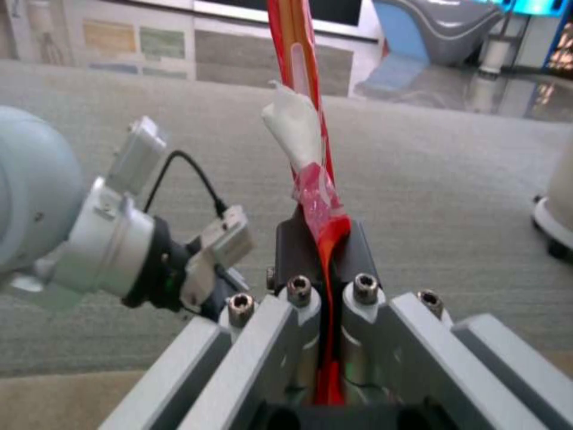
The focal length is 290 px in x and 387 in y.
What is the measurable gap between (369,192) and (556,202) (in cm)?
82.5

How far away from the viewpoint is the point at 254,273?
2.945ft

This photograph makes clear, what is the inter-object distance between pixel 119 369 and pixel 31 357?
19.8 centimetres

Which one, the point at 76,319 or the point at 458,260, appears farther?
the point at 458,260

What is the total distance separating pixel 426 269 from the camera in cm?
99.3

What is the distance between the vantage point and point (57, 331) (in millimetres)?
707

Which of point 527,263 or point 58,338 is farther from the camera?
point 527,263

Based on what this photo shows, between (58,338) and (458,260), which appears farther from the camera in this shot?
(458,260)

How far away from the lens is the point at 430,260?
103.0 cm

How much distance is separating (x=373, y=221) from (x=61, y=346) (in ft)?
3.376

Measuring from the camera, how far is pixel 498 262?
3.563 feet

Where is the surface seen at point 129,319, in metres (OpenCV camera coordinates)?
(-0.405, 0.204, 0.747)

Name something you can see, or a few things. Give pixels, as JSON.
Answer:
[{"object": "red wrapper", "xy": [313, 196]}]

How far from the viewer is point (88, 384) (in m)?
0.629

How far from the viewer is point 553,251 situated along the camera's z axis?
1196mm

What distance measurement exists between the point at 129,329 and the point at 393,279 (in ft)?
2.514

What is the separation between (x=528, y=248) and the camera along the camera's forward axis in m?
1.189

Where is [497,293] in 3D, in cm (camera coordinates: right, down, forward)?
(70.0, 19.6, 95.5)
